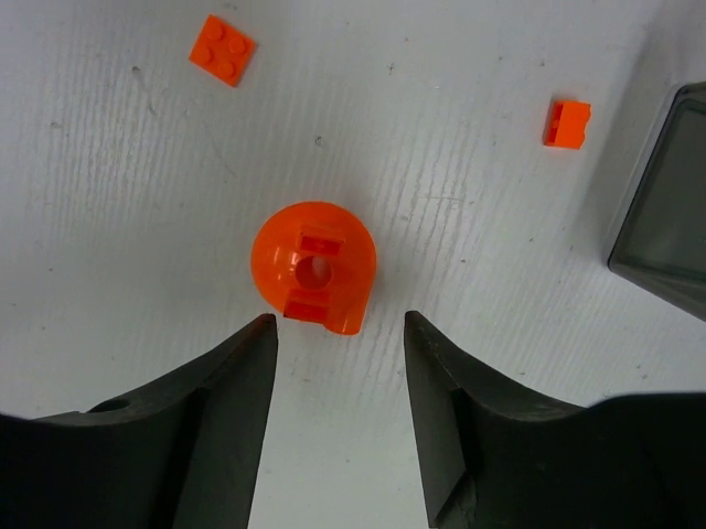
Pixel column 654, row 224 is 0.015m above the table.
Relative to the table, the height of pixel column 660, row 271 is 0.027m.
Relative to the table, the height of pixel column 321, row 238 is 0.017m.
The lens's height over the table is 0.161m.
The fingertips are 0.025m off the table.
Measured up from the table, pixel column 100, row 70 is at 0.000m.
